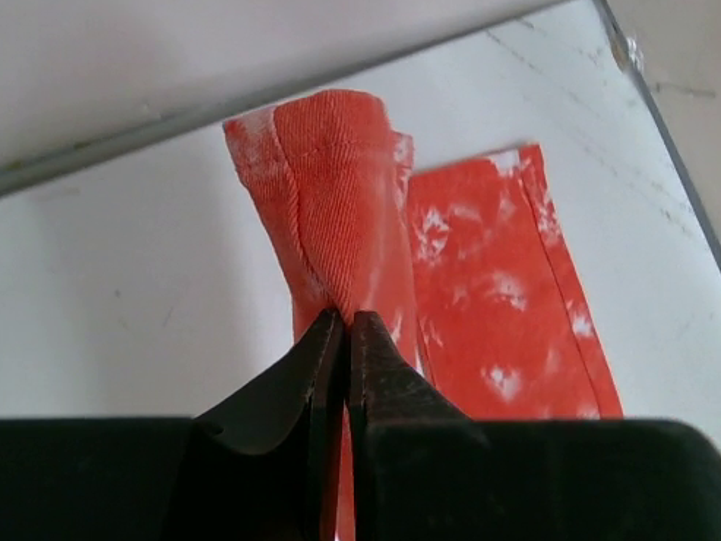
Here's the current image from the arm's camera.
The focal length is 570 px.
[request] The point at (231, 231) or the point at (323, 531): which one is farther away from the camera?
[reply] The point at (231, 231)
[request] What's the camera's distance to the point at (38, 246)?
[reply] 31.9 centimeters
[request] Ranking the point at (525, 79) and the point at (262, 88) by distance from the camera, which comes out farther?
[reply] The point at (525, 79)
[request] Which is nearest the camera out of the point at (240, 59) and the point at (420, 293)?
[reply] The point at (240, 59)
